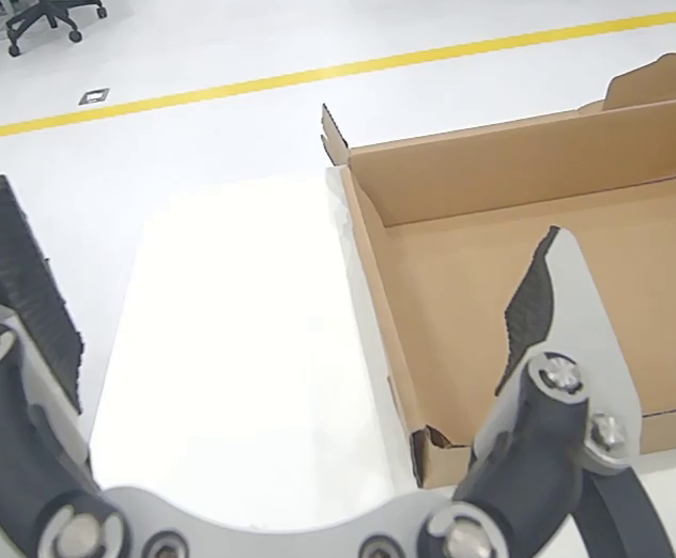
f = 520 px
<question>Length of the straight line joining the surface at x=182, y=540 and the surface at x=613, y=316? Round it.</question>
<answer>Between the surface at x=182, y=540 and the surface at x=613, y=316, the distance is 0.35 metres.</answer>
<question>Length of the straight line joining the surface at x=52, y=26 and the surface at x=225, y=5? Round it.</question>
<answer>Between the surface at x=52, y=26 and the surface at x=225, y=5, the distance is 1.11 metres.</answer>
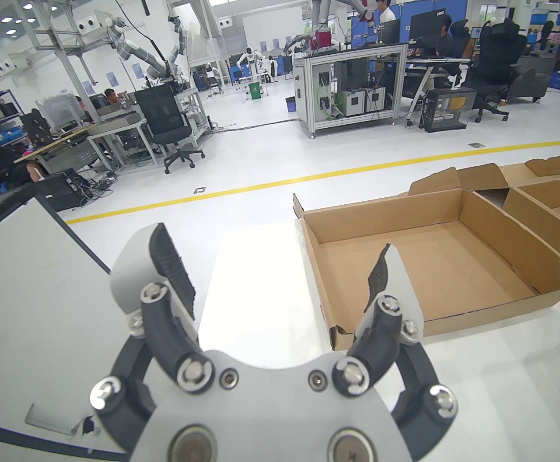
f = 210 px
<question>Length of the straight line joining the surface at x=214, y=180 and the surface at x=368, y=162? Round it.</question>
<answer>Between the surface at x=214, y=180 and the surface at x=368, y=162, the distance is 1.72 metres.</answer>
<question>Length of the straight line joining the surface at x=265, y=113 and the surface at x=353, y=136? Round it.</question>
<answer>Between the surface at x=265, y=113 and the surface at x=353, y=136, the distance is 2.26 metres.</answer>
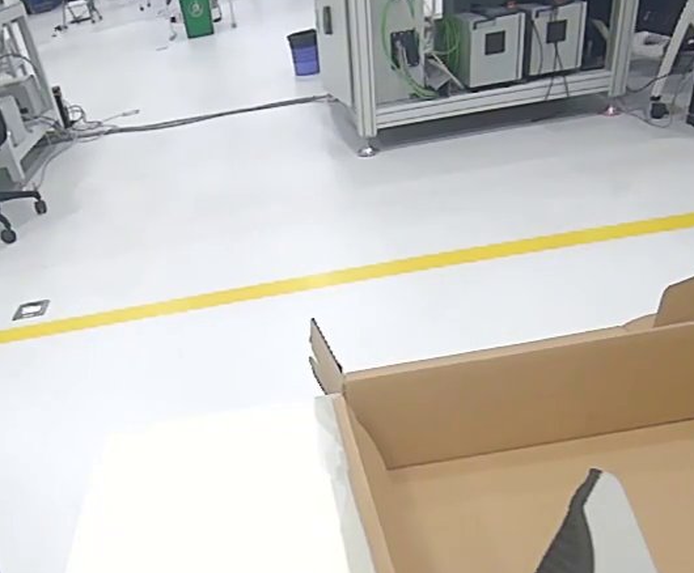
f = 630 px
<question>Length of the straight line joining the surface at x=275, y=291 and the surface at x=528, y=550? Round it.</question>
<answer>Between the surface at x=275, y=291 and the surface at x=528, y=550, the distance is 1.85 metres.</answer>
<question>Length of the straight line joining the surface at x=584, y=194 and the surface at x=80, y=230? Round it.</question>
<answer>Between the surface at x=584, y=194 and the surface at x=80, y=230, the distance is 2.09 metres.</answer>
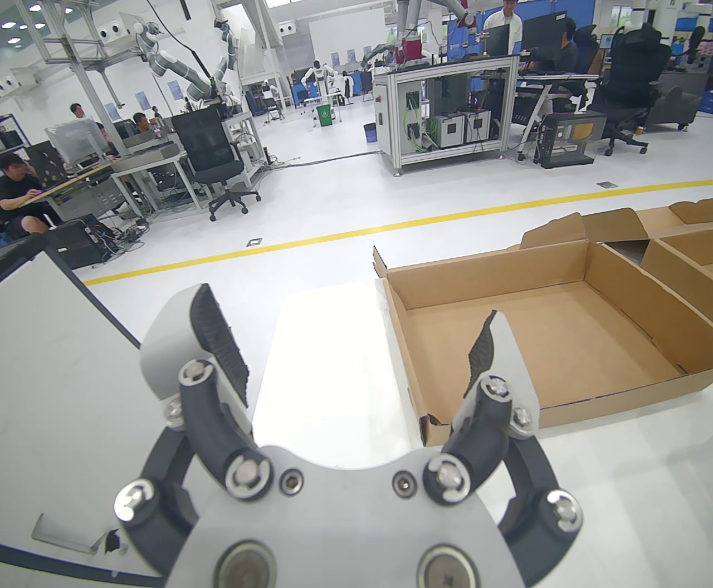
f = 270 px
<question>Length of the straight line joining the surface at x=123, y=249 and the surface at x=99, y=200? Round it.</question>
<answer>Between the surface at x=123, y=249 and the surface at x=99, y=200, the distance is 0.96 metres.</answer>
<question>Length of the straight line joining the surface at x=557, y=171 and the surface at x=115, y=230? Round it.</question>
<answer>Between the surface at x=557, y=171 and the surface at x=115, y=230, the distance is 4.88 metres.</answer>
